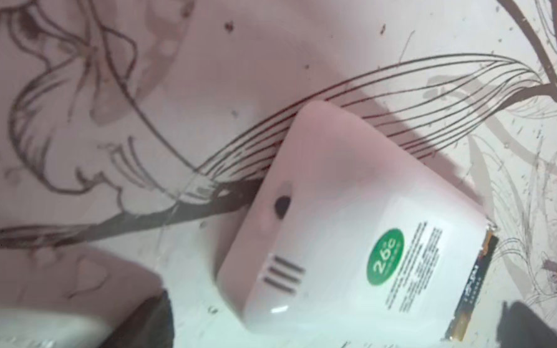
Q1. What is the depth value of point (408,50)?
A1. About 128 mm.

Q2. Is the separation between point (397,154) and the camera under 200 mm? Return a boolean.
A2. True

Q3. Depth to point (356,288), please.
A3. About 119 mm.

